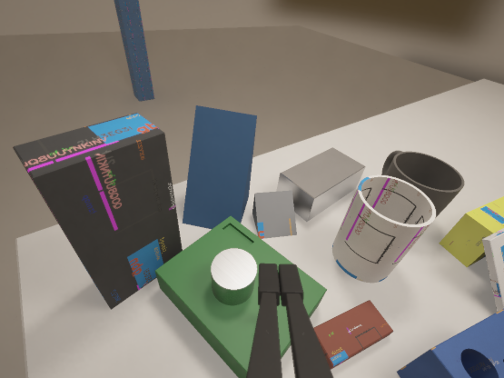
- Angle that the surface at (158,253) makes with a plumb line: 0°
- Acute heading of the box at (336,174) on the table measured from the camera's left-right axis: 40°
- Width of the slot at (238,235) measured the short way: 0.4 inches
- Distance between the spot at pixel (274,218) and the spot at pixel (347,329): 4.9 inches
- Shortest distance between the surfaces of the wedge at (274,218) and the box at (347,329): 3.6 inches
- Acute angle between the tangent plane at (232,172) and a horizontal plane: 61°
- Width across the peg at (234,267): 1.3 inches
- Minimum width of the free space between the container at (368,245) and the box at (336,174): 1.4 inches
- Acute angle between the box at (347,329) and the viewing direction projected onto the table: 62°
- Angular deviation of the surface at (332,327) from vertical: 90°
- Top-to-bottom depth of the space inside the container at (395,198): 3.2 inches
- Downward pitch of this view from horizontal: 42°
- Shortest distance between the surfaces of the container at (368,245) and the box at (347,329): 0.9 inches
